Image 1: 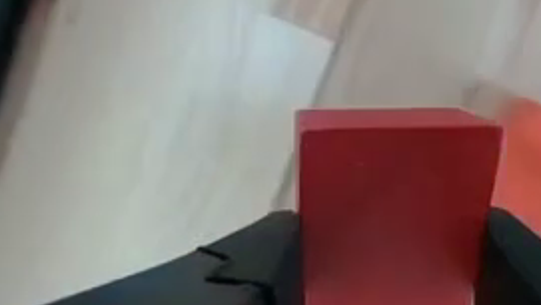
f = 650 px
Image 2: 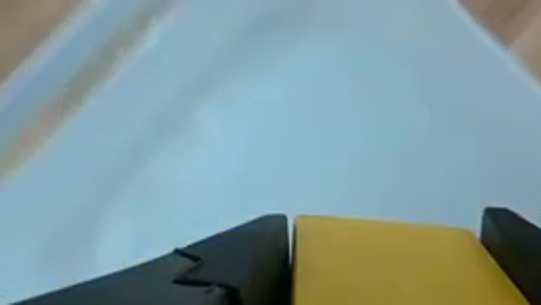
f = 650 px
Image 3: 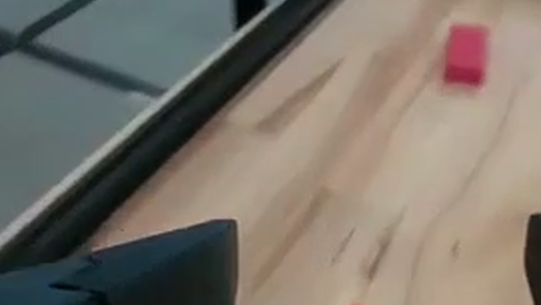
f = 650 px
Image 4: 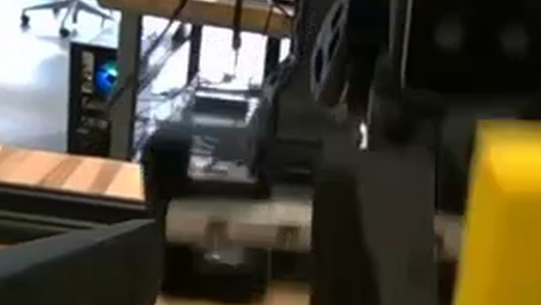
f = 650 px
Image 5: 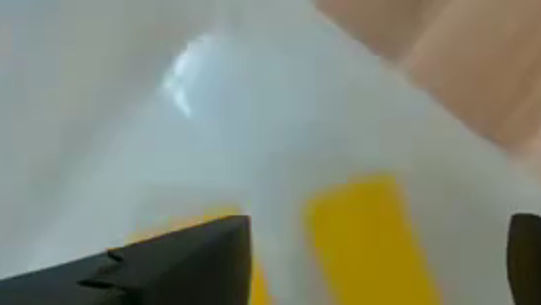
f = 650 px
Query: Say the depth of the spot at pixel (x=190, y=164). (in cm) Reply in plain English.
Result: The distance between the lens and the spot at pixel (x=190, y=164) is 18.4 cm.
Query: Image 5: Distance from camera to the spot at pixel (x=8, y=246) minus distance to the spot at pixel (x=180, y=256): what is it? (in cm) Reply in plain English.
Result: Relative to the camera, the spot at pixel (x=8, y=246) is deeper than the spot at pixel (x=180, y=256) by 10.1 cm.
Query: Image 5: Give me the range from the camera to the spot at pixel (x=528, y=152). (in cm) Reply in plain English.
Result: The distance between the camera and the spot at pixel (x=528, y=152) comes out to 18.2 cm.
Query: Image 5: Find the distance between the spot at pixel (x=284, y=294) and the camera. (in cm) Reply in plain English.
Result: Along the camera's viewing axis, the spot at pixel (x=284, y=294) is 18.3 cm out.
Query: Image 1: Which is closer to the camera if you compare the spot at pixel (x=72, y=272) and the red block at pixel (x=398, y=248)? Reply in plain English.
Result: Comparing how far the spot at pixel (x=72, y=272) and the red block at pixel (x=398, y=248) are from the camera, the nearer is the red block at pixel (x=398, y=248).
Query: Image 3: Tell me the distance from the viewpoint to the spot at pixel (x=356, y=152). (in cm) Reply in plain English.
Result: The spot at pixel (x=356, y=152) has a depth from the camera of 41.4 cm.
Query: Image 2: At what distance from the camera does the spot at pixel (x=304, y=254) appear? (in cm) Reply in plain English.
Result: From where the picture was taken, the spot at pixel (x=304, y=254) is about 8.7 cm away.
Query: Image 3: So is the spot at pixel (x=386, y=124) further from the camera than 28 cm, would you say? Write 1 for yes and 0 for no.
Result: 1
